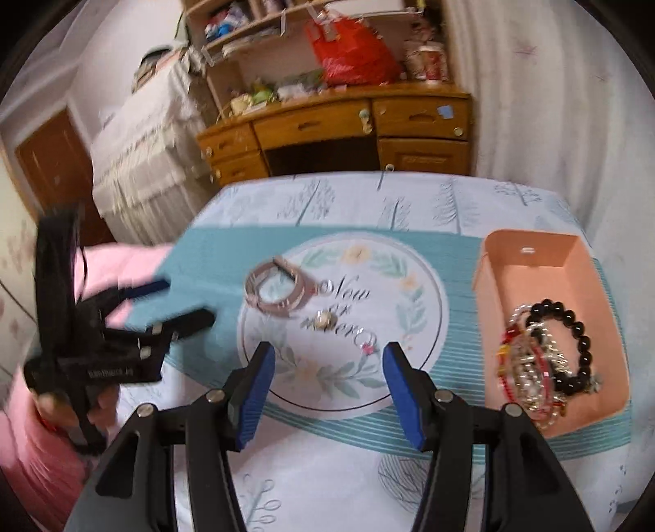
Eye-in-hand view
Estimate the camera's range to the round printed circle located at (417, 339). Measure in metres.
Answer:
The depth is 0.195 metres.
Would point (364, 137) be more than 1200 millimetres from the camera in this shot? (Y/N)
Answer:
N
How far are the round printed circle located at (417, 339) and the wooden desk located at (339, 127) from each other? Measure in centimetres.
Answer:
About 86.1 centimetres apart.
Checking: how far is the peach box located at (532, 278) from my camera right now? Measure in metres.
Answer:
I'd say 0.194 metres.
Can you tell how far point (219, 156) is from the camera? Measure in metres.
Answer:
I'd estimate 1.017 metres.
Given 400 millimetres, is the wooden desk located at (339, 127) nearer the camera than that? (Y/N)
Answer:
N
